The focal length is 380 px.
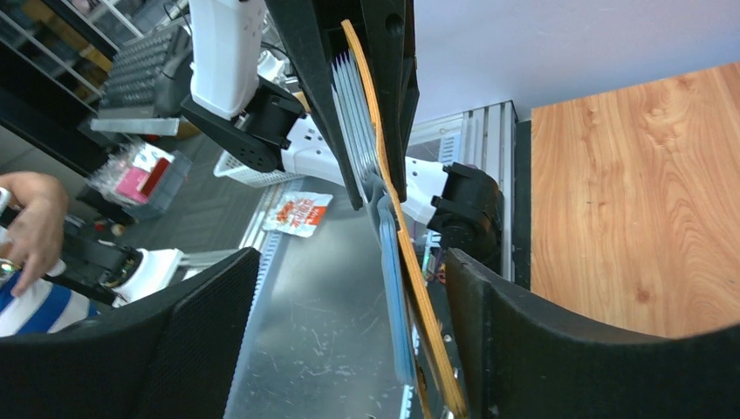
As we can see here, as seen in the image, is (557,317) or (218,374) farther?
(218,374)

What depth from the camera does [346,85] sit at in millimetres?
168

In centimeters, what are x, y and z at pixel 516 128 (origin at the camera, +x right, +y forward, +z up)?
(26.2, 65.4, 13.7)

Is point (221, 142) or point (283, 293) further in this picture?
point (283, 293)

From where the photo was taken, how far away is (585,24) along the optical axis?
545 mm

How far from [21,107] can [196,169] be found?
160.6 centimetres

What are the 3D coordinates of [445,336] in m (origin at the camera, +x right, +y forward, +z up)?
(0.102, 0.482, -0.166)

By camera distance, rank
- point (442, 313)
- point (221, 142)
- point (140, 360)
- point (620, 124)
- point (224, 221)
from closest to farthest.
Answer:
point (140, 360)
point (221, 142)
point (442, 313)
point (620, 124)
point (224, 221)

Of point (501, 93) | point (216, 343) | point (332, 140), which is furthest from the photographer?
point (501, 93)

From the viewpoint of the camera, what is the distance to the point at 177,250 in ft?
2.970

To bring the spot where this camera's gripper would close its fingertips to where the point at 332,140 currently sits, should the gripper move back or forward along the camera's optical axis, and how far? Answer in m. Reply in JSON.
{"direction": "forward", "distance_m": 0.032}

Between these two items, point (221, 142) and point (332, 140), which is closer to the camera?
point (332, 140)

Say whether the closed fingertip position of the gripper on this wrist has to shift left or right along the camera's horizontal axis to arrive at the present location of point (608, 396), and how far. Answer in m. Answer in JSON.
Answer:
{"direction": "right", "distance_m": 0.041}

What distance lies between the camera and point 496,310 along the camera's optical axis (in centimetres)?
9.0

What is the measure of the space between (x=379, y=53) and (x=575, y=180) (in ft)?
1.516

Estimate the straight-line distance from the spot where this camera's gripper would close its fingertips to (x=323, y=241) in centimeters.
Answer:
57.5

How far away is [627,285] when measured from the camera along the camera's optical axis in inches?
16.43

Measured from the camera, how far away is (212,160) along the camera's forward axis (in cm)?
336.7

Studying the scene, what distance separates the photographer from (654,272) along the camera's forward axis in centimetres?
41.1

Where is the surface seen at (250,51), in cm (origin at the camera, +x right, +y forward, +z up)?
(-10.9, 34.9, 14.5)

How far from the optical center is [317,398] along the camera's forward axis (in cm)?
52.7

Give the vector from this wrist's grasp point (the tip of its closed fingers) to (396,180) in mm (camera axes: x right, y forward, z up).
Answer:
(21, 34, 33)

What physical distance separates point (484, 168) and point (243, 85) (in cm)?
40.3

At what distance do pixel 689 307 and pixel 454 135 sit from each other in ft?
1.431

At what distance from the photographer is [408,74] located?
204mm

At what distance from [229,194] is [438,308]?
2.572m

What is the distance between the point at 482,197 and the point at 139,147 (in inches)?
146.39
